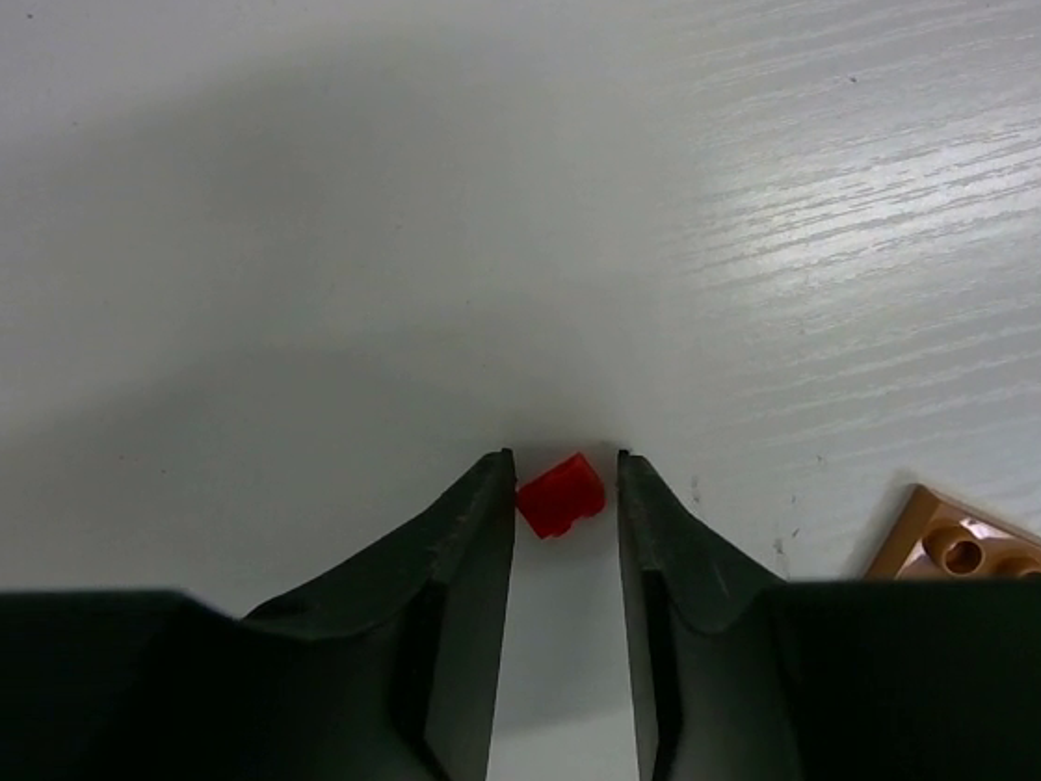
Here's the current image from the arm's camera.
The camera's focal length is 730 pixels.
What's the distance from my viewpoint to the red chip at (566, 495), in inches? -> 5.8 in
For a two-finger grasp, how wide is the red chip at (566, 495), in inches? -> 0.4 in
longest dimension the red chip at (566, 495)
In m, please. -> 0.017 m
